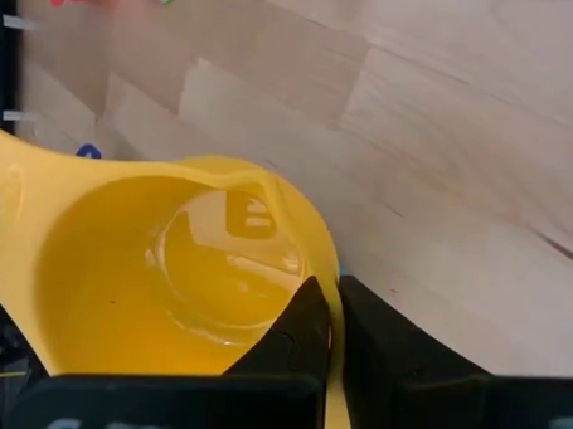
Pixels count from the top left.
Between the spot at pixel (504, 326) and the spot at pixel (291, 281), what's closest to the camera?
The spot at pixel (291, 281).
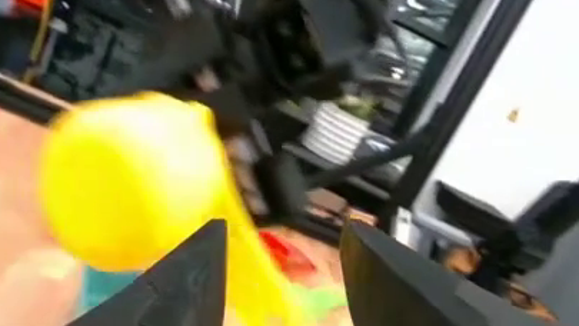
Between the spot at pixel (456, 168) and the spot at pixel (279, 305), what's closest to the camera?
The spot at pixel (279, 305).
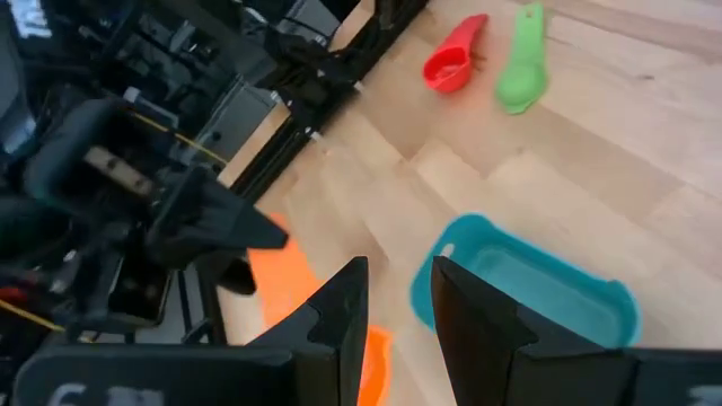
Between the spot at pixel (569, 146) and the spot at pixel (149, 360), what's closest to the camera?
The spot at pixel (149, 360).
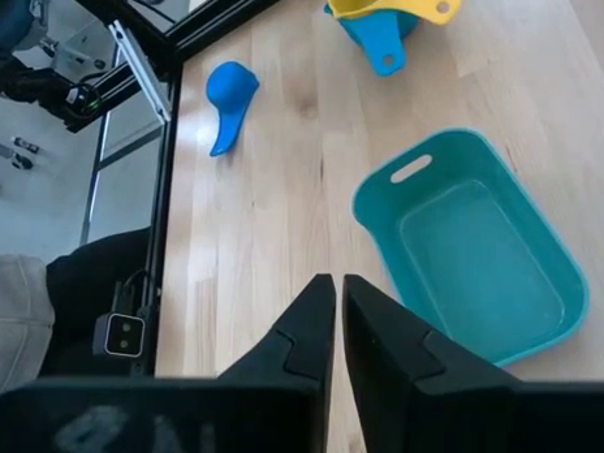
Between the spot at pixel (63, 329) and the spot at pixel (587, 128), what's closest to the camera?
The spot at pixel (587, 128).
